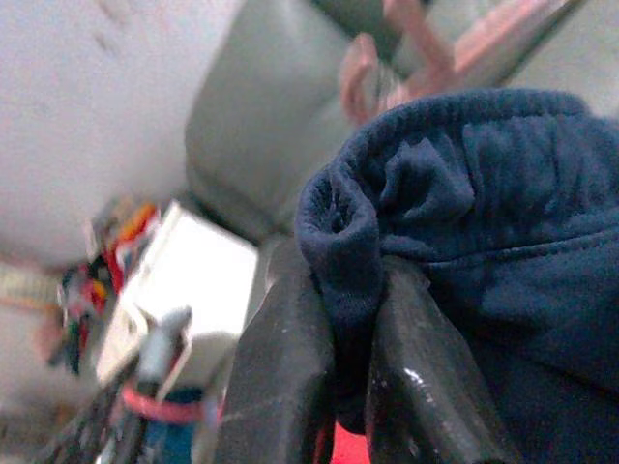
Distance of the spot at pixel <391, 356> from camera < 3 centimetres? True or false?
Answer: false
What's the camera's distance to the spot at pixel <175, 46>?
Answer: 100.4 centimetres
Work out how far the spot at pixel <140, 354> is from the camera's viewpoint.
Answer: 33.8 centimetres
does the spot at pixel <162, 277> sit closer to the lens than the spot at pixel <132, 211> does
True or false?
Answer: true
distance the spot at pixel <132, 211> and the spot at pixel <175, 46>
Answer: 51.1 centimetres
